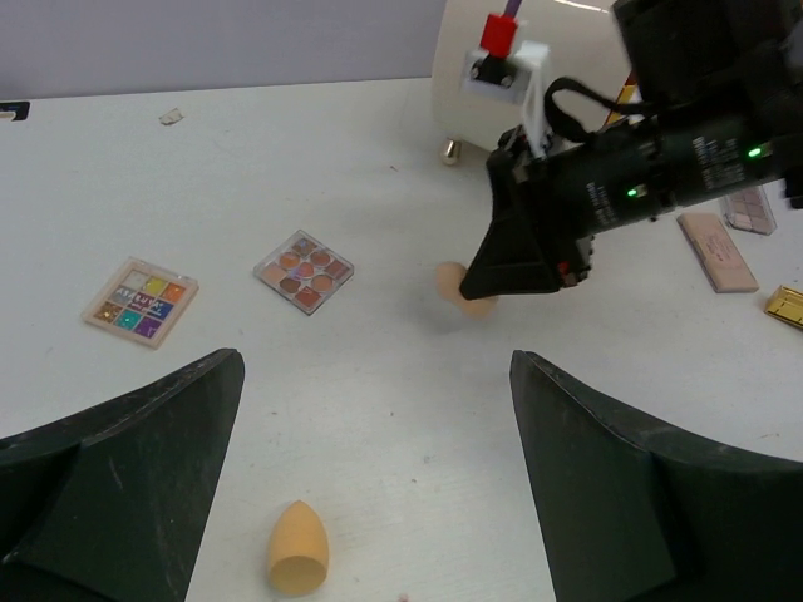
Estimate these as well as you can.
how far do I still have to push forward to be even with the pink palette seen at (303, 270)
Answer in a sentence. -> The axial distance from the jaws to the pink palette seen at (303, 270) is 23.9 centimetres.
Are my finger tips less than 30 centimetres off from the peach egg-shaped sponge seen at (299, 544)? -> yep
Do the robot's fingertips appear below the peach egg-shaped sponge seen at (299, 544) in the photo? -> Nope.
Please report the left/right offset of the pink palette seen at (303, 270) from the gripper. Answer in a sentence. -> The off-center distance of the pink palette seen at (303, 270) from the gripper centerline is 8.1 centimetres to the left.
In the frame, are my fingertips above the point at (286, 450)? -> Yep.
